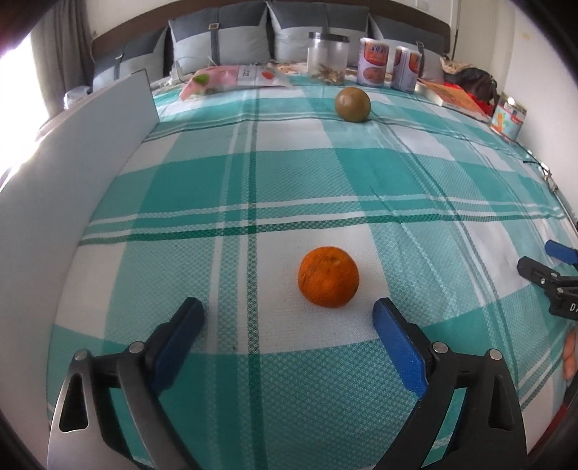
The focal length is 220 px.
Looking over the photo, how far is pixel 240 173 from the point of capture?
0.606 ft

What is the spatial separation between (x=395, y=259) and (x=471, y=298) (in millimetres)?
66

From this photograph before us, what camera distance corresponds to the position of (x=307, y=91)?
335 millimetres

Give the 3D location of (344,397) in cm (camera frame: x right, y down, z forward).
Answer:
(2.8, 7.6, 8.6)

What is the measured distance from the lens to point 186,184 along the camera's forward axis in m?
0.18

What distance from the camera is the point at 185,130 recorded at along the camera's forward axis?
0.25m

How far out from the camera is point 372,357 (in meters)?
0.10

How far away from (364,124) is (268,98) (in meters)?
0.16

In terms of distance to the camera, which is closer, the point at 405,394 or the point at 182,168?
the point at 405,394

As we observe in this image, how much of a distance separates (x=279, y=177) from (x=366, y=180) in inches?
2.91

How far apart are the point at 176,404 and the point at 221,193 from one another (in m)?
0.15

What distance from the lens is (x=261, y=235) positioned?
0.15 meters

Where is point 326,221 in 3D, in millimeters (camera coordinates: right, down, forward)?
(27, -12, 151)

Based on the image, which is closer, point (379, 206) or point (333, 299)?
point (333, 299)

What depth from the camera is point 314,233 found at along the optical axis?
0.15m

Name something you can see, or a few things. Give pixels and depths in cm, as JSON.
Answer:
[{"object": "checked teal-and-white cloth", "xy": [253, 181], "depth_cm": 17.8}, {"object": "orange", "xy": [328, 277], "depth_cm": 10.2}, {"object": "greenish-brown round fruit", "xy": [353, 104], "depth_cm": 23.2}]

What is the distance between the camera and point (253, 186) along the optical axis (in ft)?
0.57

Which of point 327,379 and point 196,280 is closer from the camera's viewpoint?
point 327,379
